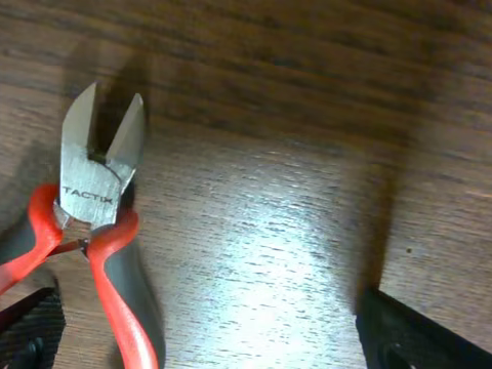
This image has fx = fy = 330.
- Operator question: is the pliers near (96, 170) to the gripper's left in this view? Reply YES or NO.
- YES
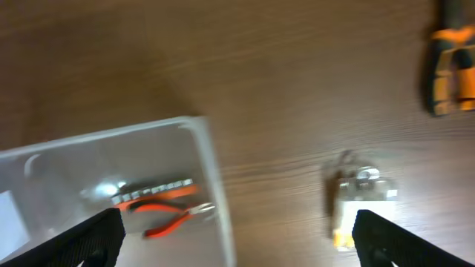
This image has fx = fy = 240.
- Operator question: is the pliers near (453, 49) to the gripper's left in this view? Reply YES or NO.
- NO
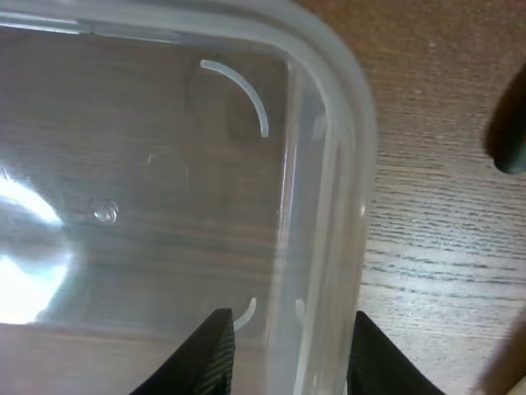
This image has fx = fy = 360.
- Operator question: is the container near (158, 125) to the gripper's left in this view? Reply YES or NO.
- YES
